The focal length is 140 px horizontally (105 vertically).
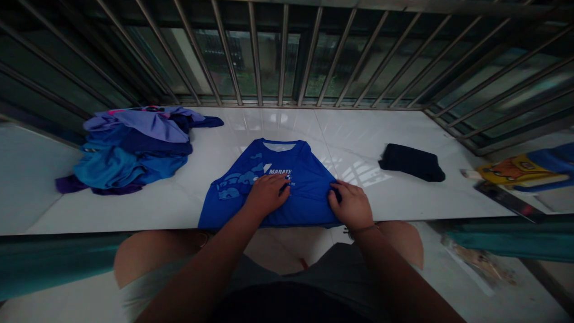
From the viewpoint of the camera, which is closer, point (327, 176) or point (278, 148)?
point (327, 176)

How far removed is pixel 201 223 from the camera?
14.67 inches

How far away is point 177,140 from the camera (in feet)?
1.412

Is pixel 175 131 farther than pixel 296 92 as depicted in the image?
No

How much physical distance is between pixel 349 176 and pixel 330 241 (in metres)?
0.666

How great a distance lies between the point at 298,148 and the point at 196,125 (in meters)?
0.451

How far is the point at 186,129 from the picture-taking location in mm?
536

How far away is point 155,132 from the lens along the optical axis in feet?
1.293

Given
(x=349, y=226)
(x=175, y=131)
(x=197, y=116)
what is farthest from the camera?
(x=197, y=116)

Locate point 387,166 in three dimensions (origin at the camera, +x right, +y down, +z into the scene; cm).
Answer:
(35.3, 2.3, 51.3)

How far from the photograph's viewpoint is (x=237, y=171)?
46.7cm

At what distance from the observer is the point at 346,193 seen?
1.322 ft

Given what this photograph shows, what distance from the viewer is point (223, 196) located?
40.9 centimetres

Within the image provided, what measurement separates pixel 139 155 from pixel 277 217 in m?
0.490

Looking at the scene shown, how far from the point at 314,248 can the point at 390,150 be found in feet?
2.823

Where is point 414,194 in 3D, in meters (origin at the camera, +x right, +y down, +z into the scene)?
(0.715, 0.245, 0.830)

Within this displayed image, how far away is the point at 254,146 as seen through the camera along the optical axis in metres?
0.536

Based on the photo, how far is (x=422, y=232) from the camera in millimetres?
1094

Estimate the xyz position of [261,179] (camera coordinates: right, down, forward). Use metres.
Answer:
(-0.079, 0.073, 0.432)

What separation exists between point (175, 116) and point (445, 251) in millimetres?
1882

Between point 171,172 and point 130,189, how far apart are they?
0.392ft

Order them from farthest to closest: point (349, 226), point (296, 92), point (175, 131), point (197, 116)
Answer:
point (296, 92) → point (197, 116) → point (175, 131) → point (349, 226)

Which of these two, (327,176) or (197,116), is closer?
(327,176)
